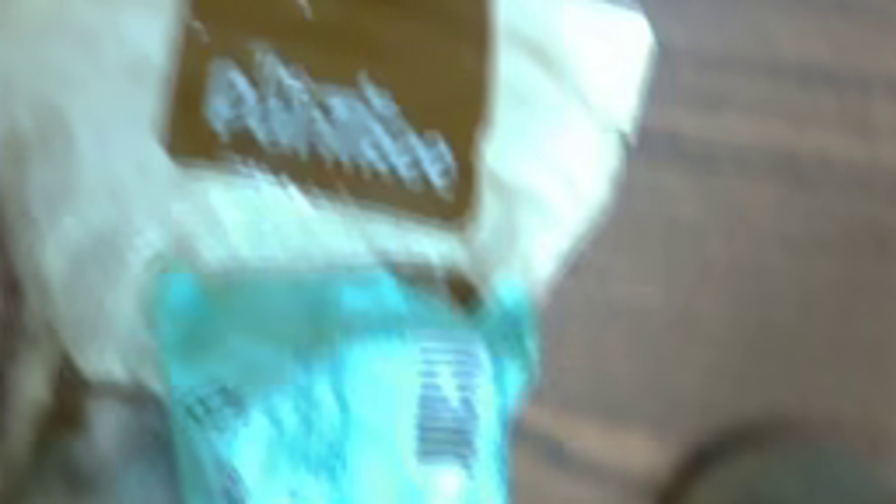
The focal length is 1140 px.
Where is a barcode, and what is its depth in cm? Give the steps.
Pixel: (453, 358)
Endpoints: (445, 458), (452, 340)
Size in pixels = √((452 − 445)² + (458 − 340)²) = 118 px
Real size ≈ 2.4 cm
Depth = focal length × real size ÷ size in pixels = 1140 × 2.4 ÷ 118 = 23.2 cm
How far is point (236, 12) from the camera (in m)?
0.23
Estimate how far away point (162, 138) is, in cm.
21.8
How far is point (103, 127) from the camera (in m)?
0.22
